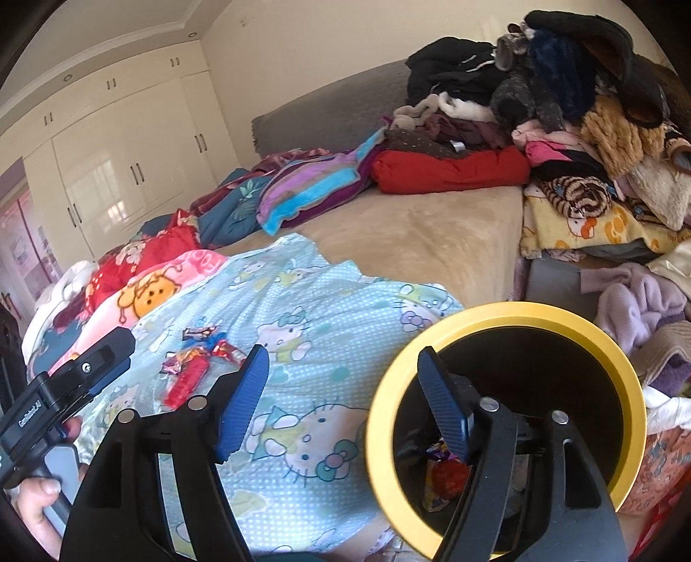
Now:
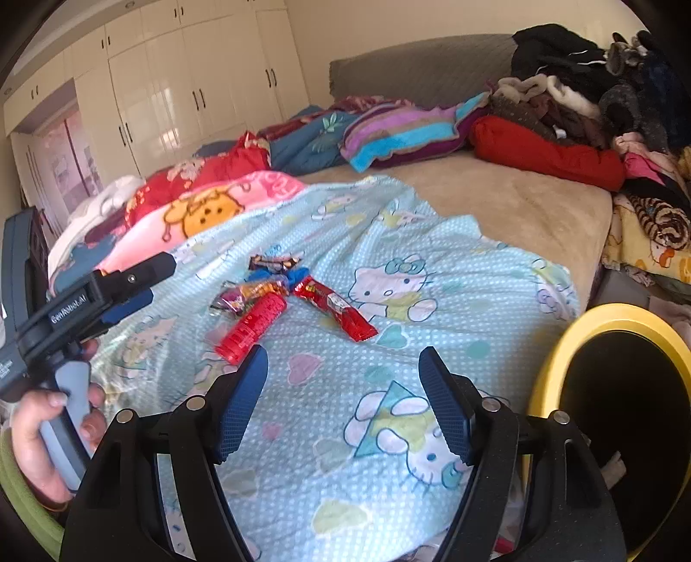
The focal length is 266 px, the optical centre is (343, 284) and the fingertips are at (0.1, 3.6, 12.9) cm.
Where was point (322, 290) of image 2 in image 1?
[230, 349]
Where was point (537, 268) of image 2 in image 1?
[403, 294]
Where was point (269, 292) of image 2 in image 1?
[196, 356]
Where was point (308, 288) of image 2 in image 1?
[221, 348]
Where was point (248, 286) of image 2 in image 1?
[181, 353]
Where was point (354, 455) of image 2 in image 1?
[252, 459]
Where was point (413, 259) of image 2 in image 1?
[298, 311]
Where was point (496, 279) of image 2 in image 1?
[359, 314]
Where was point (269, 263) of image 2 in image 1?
[194, 334]
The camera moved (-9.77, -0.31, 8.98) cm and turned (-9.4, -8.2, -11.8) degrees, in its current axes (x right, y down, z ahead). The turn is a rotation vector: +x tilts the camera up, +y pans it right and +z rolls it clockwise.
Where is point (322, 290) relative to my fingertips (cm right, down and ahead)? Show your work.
Match in image 1: (230, 349)
Lens distortion: too large to triangulate
Depth by eye ≈ 28.4 cm
Right of the camera = (x - centre x) * depth / focal length = (322 - 343) * 28.4 / 266 = -2.2 cm
Down from the camera = (y - centre y) * depth / focal length = (290 - 284) * 28.4 / 266 = 0.6 cm
Offset = (right, down, depth) - fingertips = (-2.2, 0.6, 28.4) - (0.1, 3.6, 12.9) = (-2.3, -3.0, 15.5) cm
Between the fingers? no
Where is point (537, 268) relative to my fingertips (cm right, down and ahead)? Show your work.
Match in image 1: (403, 294)
Lens distortion: too large to triangulate
Depth by eye ≈ 25.3 cm
Right of the camera ≈ 23.0 cm
Down from the camera ≈ -1.8 cm
Offset = (right, down, depth) - fingertips = (23.0, -1.8, 25.3) - (0.1, 3.6, 12.9) = (22.9, -5.4, 12.4) cm
Between the fingers? no
